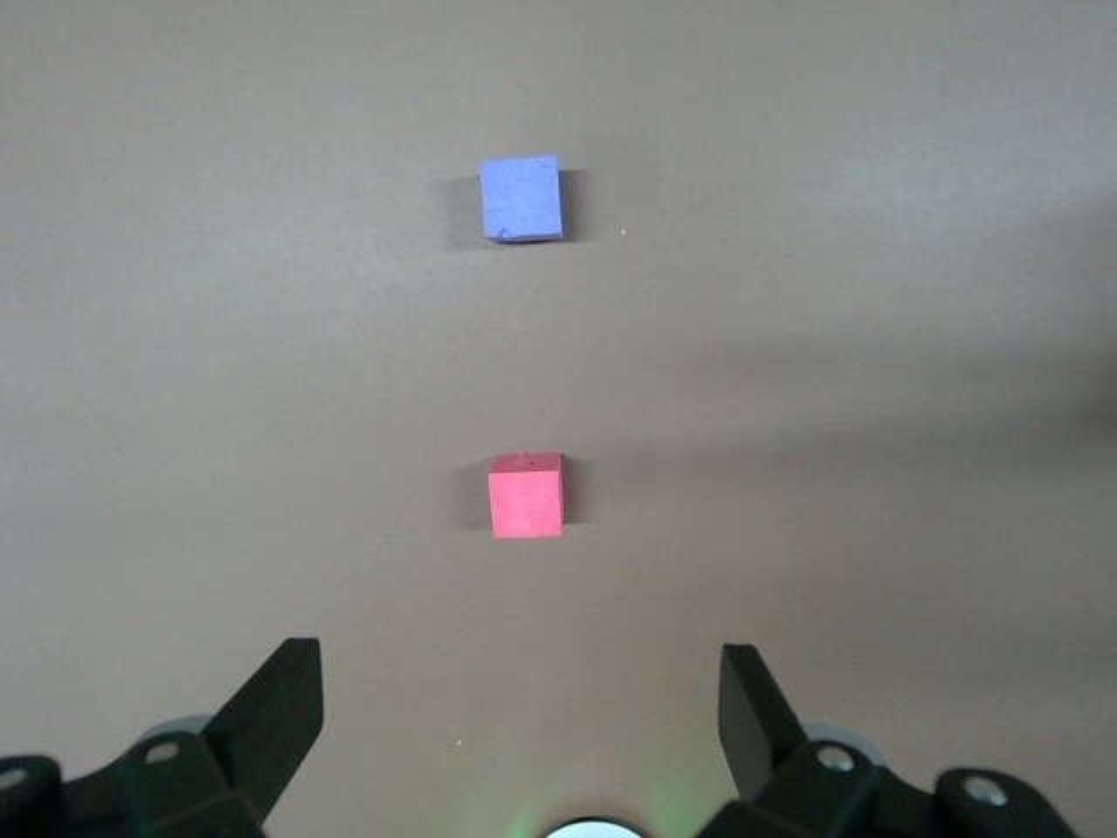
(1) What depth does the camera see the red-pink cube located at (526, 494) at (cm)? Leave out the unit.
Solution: 57.9
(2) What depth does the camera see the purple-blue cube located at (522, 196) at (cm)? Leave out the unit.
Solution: 53.1
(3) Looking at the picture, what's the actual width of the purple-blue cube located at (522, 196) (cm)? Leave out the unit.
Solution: 6.5
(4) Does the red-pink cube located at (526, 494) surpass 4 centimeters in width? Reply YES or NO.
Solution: YES.
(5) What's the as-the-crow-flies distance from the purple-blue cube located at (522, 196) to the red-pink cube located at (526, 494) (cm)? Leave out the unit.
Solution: 24.4
